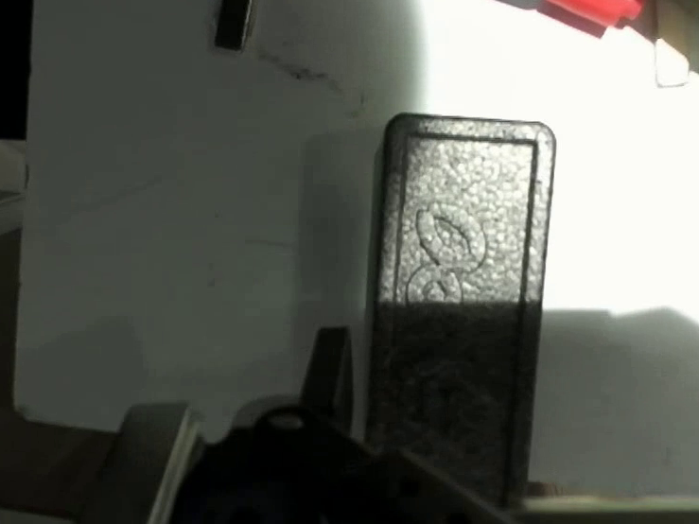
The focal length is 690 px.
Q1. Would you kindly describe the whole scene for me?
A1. A dark, rectangular object with a pebbled texture and a looping embossed design lies on a pale, flat surface. Bright light falls across the upper right, while the rest of the surface is in shadow. Part of a dark gripper shows at the bottom, and something red is partly visible at the top right.

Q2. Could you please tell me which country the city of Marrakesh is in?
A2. Marrakesh is in Morocco.

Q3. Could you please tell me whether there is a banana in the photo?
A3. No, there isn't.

Q4. Depth to the black eraser at [462, 288], please.
A4. Around 22.4cm.

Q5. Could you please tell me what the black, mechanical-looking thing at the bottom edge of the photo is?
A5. Part of the gripper.

